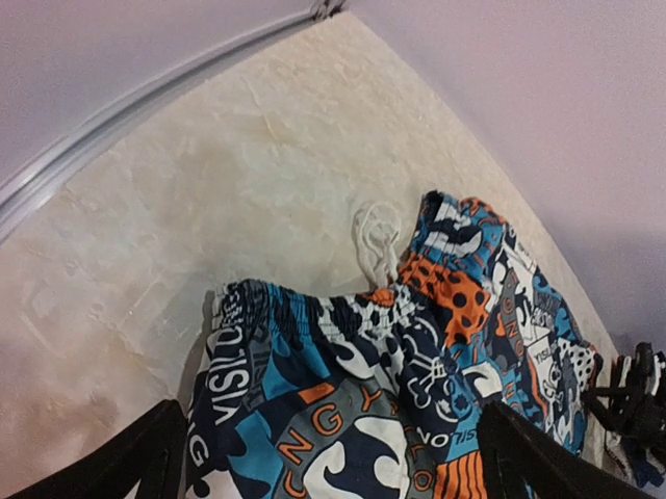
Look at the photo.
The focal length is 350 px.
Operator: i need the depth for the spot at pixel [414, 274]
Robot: Its depth is about 27.8 cm.
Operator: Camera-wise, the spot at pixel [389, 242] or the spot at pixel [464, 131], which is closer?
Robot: The spot at pixel [389, 242] is nearer the lens.
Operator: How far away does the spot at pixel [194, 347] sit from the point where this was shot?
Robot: Approximately 18.8 cm.
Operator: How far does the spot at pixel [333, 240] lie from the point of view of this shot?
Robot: Somewhere near 27.1 cm.
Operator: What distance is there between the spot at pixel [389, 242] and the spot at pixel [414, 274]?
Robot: 4.0 cm
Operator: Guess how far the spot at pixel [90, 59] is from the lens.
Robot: Looks like 15.4 cm.
